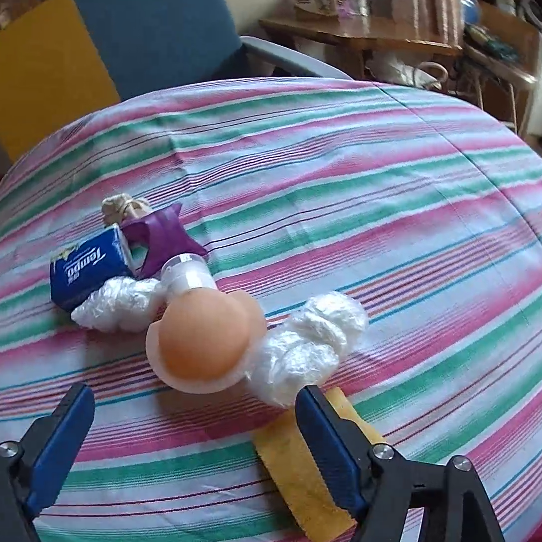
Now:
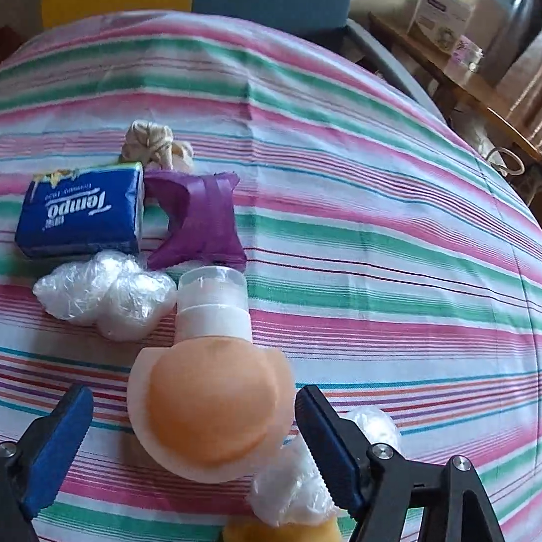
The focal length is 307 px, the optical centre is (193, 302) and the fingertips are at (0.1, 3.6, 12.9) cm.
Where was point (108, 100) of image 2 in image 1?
[84, 194]
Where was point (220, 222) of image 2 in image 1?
[175, 233]
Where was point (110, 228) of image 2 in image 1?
[111, 267]
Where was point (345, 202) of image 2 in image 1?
[268, 182]
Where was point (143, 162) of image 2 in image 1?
[118, 222]
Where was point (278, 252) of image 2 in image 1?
[228, 237]
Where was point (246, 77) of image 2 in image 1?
[168, 134]
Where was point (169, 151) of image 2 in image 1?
[131, 207]
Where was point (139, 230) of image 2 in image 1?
[129, 263]
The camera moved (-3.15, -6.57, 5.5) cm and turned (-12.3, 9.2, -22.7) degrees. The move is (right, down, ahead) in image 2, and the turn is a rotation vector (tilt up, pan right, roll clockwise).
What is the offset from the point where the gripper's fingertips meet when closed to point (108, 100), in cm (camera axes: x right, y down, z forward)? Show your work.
Same point in image 1: (84, 194)
Lens distortion: too large to triangulate
Depth by eye ≈ 21.4 cm
Right of the camera ≈ -7.3 cm
Down from the camera ≈ -17.4 cm
From the fingertips = (right, down, depth) − fingertips = (-7.3, -17.4, 21.4) − (0.1, 3.6, 12.9) = (-7.4, -21.0, 8.5) cm
Between the fingers? no
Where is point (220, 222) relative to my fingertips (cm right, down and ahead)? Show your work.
Same point in image 1: (175, 233)
Lens distortion: small
Corrected for the turn = (175, 233) rotated by (12.3, -9.2, 22.7) degrees = (167, 147)
Disparity in y = 147 − 222 = -75 px
Pixels from centre = 147 − 302 = -155 px
Depth = (focal length × move down − pixels from centre × move ahead) / disparity = (307 × (-6.57) − (-155) × 5.5) / (-75) = (-2016.99 − (-852.5)) / (-75) = -1164.49 / (-75) = 15.5 cm
Right of the camera = (x − centre x) × depth / focal length = (220 − 193) × 15.5 / 307 = 1.4 cm
Down from the camera = (y − centre y) × depth / focal length = (222 − 302) × 15.5 / 307 = -4.0 cm
From the fingertips = (right, down, depth) − fingertips = (1.4, -4.0, 15.5) − (0.1, 3.6, 12.9) = (1.3, -7.6, 2.6) cm
Between the fingers? no
